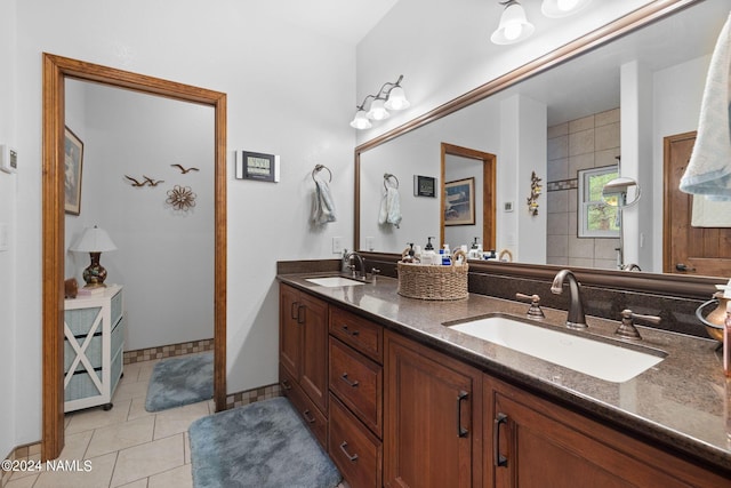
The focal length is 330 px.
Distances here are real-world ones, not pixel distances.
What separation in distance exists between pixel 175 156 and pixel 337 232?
1.76 m

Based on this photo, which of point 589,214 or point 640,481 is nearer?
point 640,481

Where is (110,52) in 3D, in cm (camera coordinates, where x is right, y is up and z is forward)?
(-141, 106, 185)

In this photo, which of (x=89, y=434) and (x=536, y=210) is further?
(x=89, y=434)

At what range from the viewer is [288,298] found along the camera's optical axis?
7.08ft

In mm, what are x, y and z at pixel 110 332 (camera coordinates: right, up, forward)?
(-1661, -572, 2180)

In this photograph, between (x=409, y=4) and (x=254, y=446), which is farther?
(x=409, y=4)

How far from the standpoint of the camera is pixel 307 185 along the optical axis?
2480 mm

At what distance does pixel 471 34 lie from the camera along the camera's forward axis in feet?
5.56

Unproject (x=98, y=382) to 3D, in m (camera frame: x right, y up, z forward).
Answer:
(-1.70, -0.88, 2.13)

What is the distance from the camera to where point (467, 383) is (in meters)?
0.86

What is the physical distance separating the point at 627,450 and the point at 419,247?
1.53 metres

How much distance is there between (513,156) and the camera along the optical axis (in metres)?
1.51

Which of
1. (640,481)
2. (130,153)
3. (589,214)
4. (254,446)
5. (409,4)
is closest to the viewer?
(640,481)

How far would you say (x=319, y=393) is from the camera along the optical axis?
1675mm

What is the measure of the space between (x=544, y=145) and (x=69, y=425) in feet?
9.67

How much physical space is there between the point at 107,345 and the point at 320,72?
7.84 feet

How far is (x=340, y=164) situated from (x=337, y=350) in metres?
1.58

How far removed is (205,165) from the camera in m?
3.22

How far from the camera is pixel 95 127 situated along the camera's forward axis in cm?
276

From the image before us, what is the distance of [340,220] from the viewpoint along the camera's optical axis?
8.63 feet

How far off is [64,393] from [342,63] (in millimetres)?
2858

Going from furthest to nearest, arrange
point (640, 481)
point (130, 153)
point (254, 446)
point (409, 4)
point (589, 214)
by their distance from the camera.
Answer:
point (130, 153), point (409, 4), point (254, 446), point (589, 214), point (640, 481)
